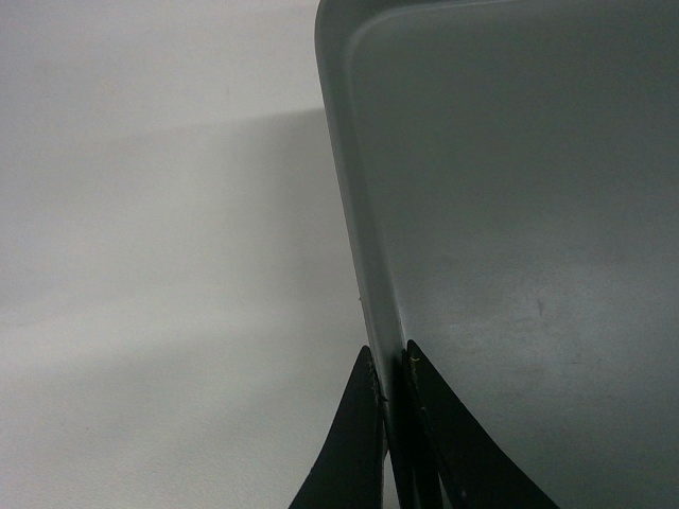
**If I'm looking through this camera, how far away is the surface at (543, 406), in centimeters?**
10.0 centimeters.

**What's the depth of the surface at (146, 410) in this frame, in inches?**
5.9 inches.

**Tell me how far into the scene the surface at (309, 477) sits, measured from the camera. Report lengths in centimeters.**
6.4 centimeters.

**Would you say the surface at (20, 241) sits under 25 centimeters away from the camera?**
Yep.

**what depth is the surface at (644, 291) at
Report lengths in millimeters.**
110 millimeters.

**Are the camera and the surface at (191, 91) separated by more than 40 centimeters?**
Nope.

